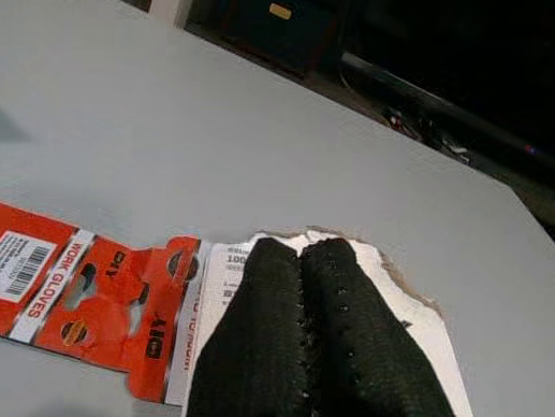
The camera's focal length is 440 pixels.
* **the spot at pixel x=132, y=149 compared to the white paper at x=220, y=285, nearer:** the white paper at x=220, y=285
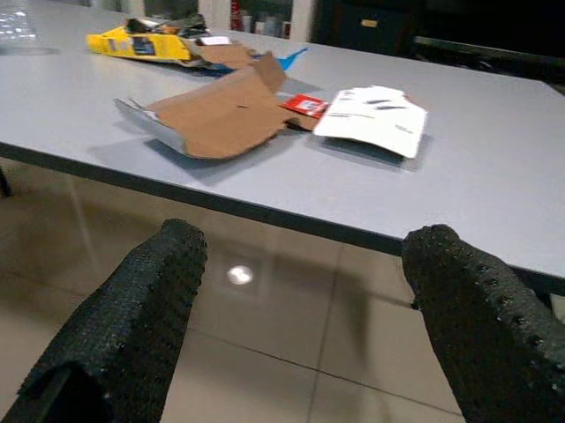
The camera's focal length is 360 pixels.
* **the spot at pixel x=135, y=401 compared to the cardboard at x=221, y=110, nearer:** the spot at pixel x=135, y=401
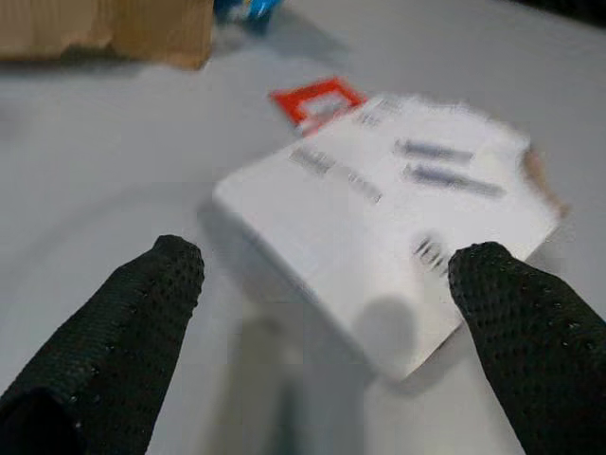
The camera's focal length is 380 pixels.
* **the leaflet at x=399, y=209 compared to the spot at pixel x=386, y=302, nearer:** the spot at pixel x=386, y=302
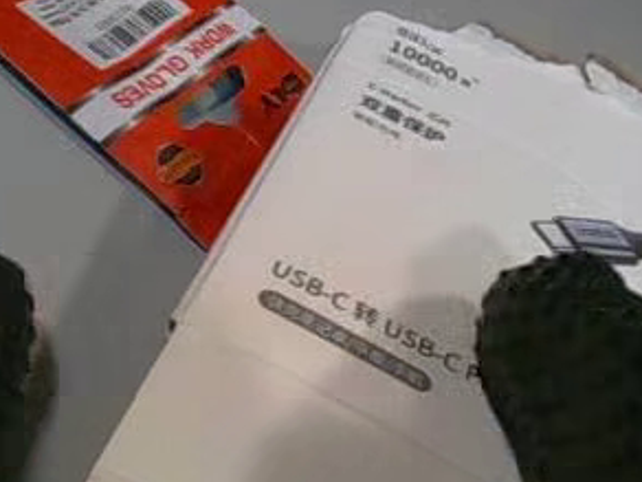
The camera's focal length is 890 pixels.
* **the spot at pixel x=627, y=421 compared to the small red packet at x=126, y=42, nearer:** the spot at pixel x=627, y=421
